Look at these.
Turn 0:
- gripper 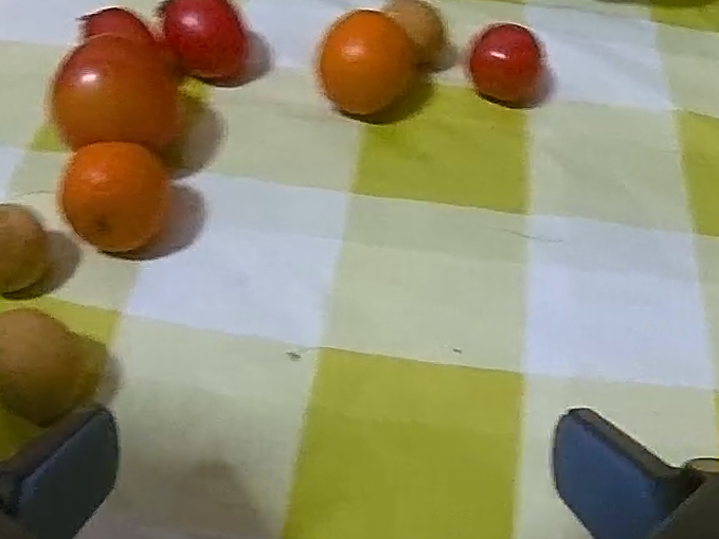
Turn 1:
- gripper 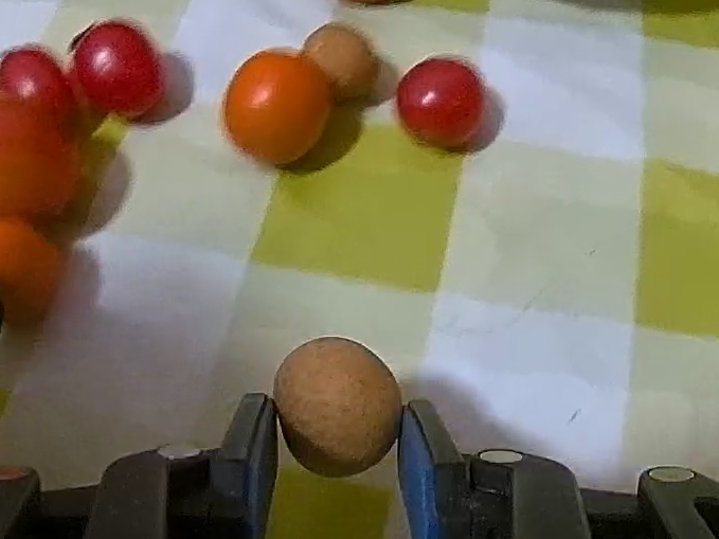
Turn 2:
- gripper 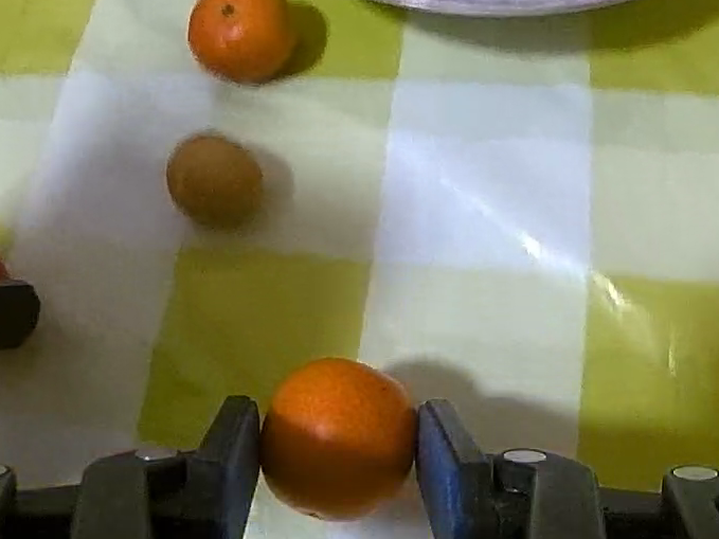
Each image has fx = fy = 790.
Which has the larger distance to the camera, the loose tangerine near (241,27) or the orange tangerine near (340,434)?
The loose tangerine.
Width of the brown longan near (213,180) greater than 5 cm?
No.
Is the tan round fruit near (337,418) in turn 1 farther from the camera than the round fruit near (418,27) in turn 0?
No.
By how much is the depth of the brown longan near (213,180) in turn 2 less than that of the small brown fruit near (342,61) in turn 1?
3.7 cm.
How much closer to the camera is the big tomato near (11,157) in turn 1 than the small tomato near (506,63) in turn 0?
4.8 cm.
